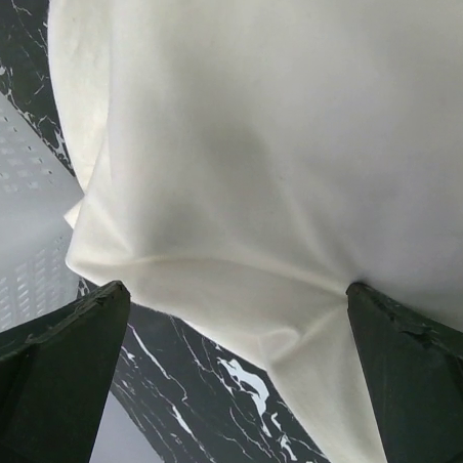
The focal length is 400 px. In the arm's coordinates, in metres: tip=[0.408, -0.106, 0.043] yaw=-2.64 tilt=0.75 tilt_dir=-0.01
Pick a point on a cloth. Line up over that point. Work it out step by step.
Cloth: pixel (278, 149)
Spot straight below the gripper: (254, 280)
Error right in the picture ≈ 0.006 m
Error up in the picture ≈ 0.053 m
Picture right, in the arm's axes = (cos(yaw), sin(yaw)) = (cos(-2.64), sin(-2.64)) = (-0.877, -0.481)
Picture up, in the arm's axes = (-sin(yaw), cos(yaw)) = (0.481, -0.877)
Move = error right × picture right + error up × picture up = 0.006 × (-0.877, -0.481) + 0.053 × (0.481, -0.877) = (0.020, -0.049) m
New position = tip + move = (0.408, -0.106) + (0.020, -0.049) = (0.428, -0.155) m
Length of the move = √(0.020² + (-0.049)²) = 0.053 m
Lined up before moving (within 0.02 m)? 0.053 ≥ 0.02, so no
